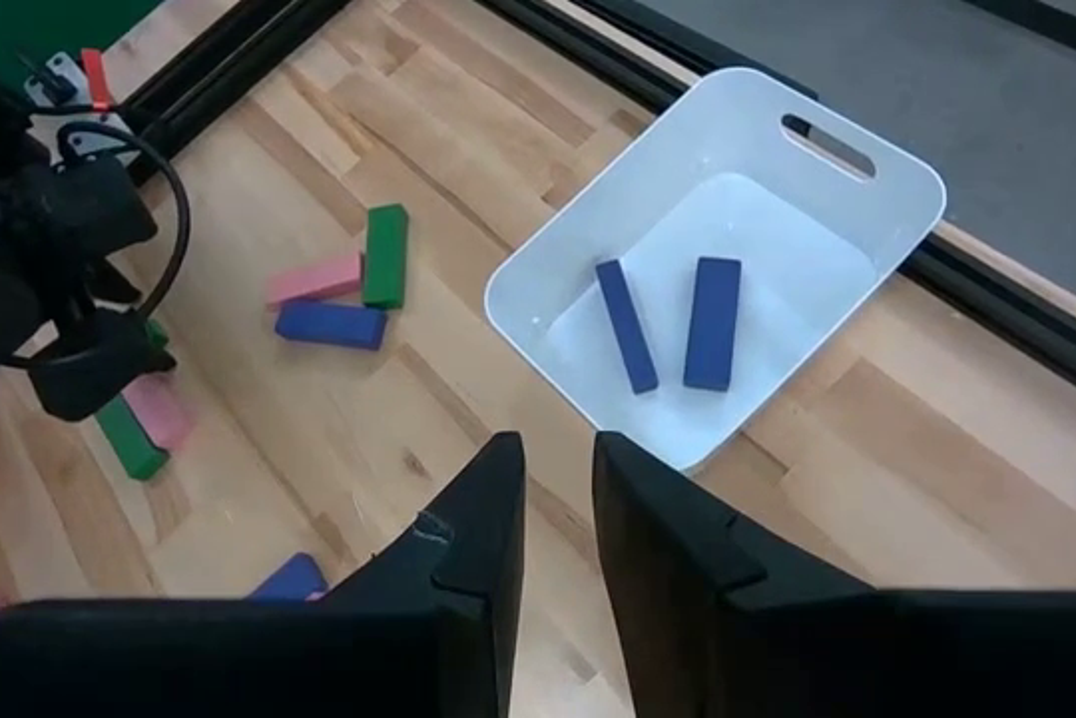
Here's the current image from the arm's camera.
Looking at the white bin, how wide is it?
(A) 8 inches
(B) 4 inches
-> (A)
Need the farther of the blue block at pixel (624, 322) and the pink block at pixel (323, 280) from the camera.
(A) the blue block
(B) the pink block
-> (B)
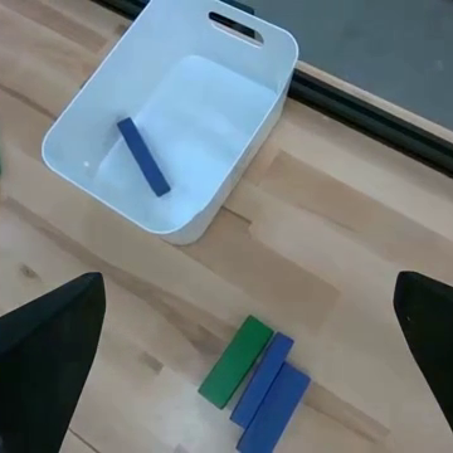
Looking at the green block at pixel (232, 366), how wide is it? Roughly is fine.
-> 1 inch
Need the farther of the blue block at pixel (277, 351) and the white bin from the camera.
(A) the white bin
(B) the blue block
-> (A)
